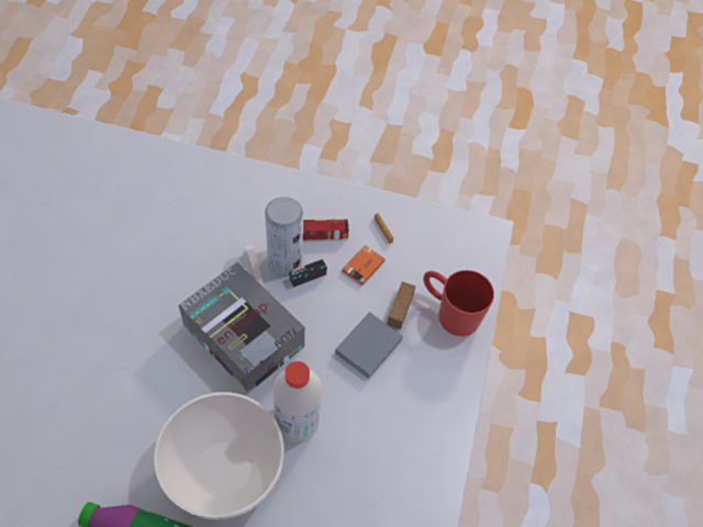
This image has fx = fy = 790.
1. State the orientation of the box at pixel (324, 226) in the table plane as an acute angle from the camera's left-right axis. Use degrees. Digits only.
4
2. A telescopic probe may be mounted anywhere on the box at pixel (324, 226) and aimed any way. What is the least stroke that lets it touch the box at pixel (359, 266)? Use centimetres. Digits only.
2.9
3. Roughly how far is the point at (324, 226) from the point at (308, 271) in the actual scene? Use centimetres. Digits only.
8.4
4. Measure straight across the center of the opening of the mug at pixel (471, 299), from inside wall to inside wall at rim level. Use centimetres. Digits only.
6.8
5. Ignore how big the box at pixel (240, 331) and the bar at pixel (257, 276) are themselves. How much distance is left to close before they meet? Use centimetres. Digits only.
0.5
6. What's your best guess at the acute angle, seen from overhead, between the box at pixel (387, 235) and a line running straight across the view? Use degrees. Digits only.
64
